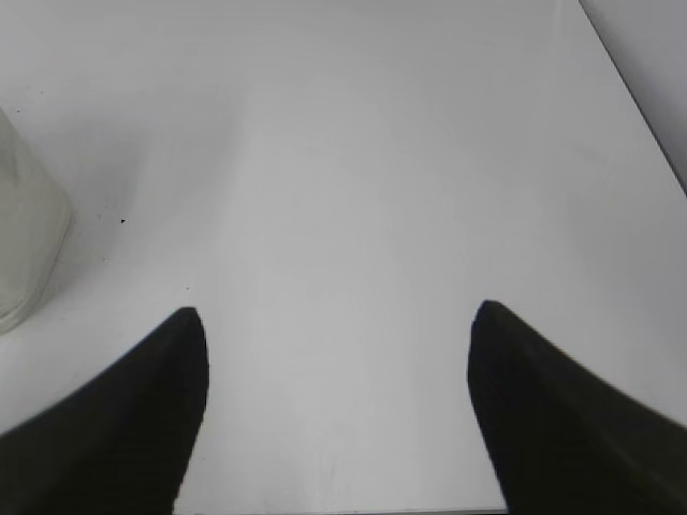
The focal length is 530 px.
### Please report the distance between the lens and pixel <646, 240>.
39.4 centimetres

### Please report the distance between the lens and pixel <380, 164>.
44.0 centimetres

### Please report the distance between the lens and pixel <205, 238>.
40.1 centimetres

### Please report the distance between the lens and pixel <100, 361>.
34.9 centimetres

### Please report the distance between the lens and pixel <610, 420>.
7.4 centimetres

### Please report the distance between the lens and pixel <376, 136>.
45.8 centimetres

